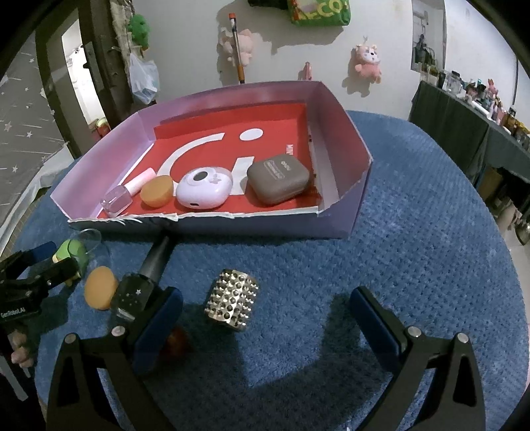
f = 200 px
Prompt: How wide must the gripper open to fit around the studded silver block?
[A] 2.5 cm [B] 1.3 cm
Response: [A] 2.5 cm

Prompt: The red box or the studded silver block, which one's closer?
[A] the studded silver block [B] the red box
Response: [A] the studded silver block

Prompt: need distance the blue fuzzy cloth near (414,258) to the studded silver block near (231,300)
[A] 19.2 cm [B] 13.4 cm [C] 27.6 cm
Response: [B] 13.4 cm

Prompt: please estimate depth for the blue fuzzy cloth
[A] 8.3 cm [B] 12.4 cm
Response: [B] 12.4 cm

